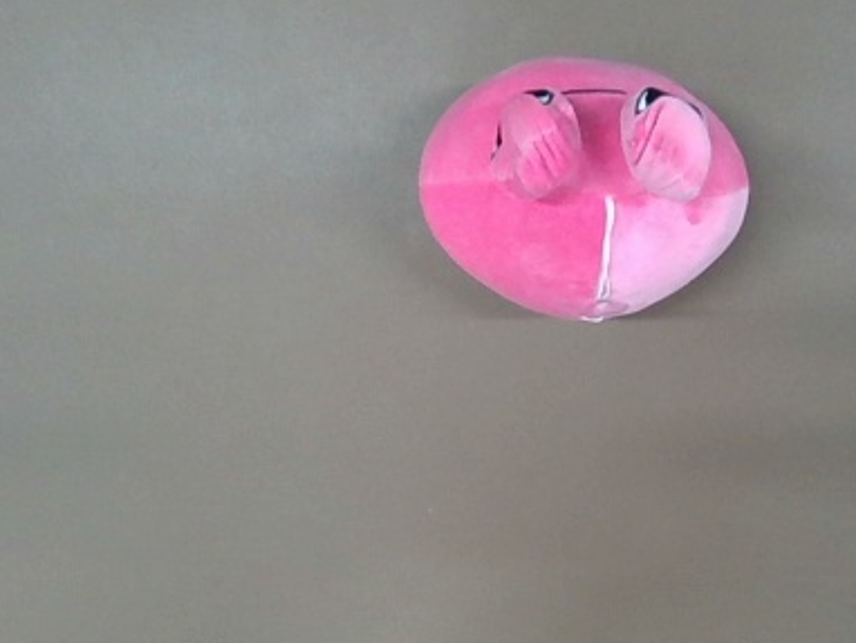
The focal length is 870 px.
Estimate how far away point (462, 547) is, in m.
0.641
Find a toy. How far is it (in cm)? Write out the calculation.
Position in the image: (581, 184)
Edge pixels: (481, 83), (683, 286)
Apparent size = √((683 - 481)² + (286 - 83)²) = 286 px
Real size ≈ 15.9 cm
Distance = focal length × real size / apparent size = 870 × 15.9 / 286 = 48.4 cm
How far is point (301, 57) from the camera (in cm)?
57.2
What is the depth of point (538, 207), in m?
0.454
